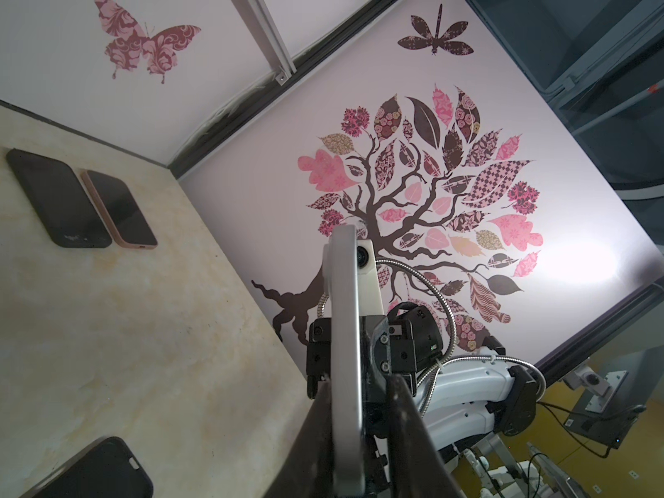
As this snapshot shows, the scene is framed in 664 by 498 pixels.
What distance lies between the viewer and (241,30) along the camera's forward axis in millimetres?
654

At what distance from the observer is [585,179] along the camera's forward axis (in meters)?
0.671

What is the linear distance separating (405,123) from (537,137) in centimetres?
36.1

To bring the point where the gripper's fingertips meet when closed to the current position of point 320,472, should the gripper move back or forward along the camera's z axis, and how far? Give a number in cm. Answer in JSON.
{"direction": "back", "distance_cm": 3.2}

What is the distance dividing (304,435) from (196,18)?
75.0 centimetres

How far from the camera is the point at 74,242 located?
41.4cm

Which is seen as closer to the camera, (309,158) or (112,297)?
(112,297)

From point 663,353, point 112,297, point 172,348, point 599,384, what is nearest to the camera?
point 112,297

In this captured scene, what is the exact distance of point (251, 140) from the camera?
0.833 metres

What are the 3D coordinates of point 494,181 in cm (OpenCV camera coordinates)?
(44.8, -17.3, 71.5)

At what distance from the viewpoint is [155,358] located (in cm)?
41.9

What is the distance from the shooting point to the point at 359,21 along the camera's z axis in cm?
77.0

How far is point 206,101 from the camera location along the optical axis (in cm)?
75.9

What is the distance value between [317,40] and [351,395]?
91.9 cm

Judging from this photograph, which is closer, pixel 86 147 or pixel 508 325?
pixel 86 147

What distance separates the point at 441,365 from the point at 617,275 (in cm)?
68.4

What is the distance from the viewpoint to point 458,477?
3.721ft

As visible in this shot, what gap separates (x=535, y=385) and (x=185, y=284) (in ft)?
2.000

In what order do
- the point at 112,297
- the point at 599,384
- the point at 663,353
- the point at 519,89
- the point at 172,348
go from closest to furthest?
the point at 112,297 < the point at 172,348 < the point at 663,353 < the point at 599,384 < the point at 519,89

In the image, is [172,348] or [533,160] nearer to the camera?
[172,348]

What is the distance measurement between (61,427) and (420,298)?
2.196 ft

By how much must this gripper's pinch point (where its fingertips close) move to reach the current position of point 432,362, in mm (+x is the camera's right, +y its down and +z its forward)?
(115, 81, 239)

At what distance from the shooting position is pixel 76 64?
523 millimetres

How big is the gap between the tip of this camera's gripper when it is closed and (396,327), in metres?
0.190

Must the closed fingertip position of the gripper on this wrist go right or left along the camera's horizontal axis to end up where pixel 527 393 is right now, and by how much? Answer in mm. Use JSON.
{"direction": "right", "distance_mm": 276}

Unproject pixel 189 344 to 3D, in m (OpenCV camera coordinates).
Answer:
(-0.227, 0.142, 0.483)

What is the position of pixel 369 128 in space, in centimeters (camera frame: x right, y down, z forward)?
(11.2, -32.4, 77.8)
